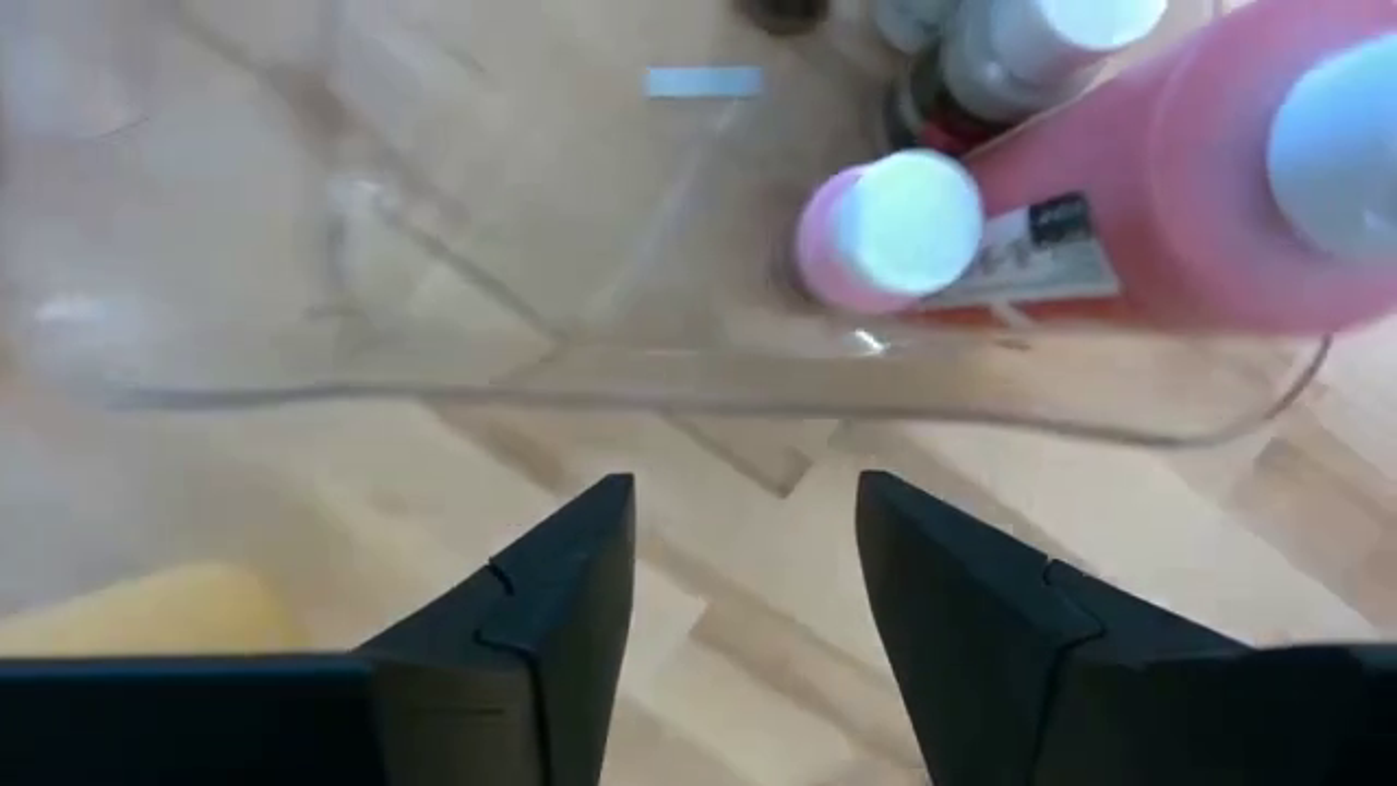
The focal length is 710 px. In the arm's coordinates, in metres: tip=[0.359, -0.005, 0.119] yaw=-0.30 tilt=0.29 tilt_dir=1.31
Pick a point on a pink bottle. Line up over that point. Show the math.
Pink bottle: at (1201, 208)
Where the gripper would land: (730, 413)
Error right in the picture ~ 0.059 m
Error up in the picture ~ 0.045 m
Picture right, in the arm's axes = (cos(yaw), sin(yaw)) = (cos(-0.30), sin(-0.30)) = (0.955, -0.296)
Picture up, in the arm's axes = (-sin(yaw), cos(yaw)) = (0.296, 0.955)
Move = error right * picture right + error up * picture up = 0.059 * (0.955, -0.296) + 0.045 * (0.296, 0.955) = (0.070, 0.026) m
Target = tip + move = (0.359, -0.005) + (0.070, 0.026) = (0.429, 0.021) m
Length of the move = sqrt(0.070**2 + 0.026**2) = 0.075 m
Already lined up (within 0.02 m)? 0.075 >= 0.02, so no
